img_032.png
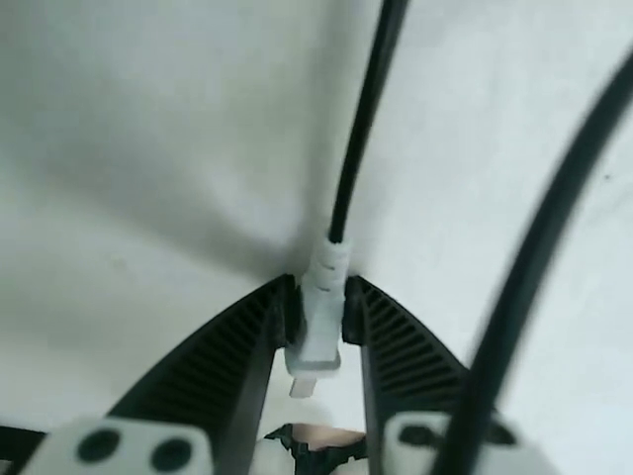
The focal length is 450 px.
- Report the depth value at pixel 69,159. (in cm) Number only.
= 9.9
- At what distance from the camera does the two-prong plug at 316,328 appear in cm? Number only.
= 12.0
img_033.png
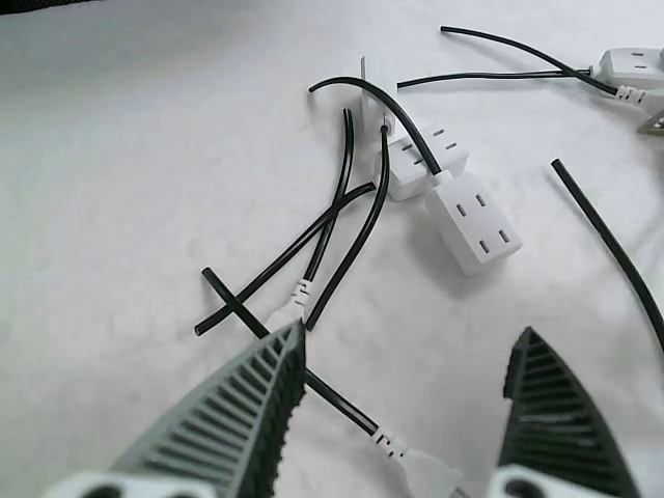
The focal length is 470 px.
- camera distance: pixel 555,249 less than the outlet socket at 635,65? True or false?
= True.
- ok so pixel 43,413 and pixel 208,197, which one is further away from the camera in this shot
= pixel 208,197
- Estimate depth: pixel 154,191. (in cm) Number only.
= 24.7
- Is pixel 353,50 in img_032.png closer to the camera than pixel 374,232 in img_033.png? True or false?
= True.
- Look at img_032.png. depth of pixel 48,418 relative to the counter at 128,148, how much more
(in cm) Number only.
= 10.5
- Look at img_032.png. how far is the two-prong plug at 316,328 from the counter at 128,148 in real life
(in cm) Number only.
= 6.4
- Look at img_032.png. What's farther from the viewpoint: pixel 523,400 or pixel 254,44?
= pixel 523,400
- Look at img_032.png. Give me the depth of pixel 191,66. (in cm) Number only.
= 8.3
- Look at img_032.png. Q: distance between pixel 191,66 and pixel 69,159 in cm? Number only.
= 3.8
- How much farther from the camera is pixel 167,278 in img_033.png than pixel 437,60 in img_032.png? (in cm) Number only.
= 14.8
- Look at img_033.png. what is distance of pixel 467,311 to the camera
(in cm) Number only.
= 21.5
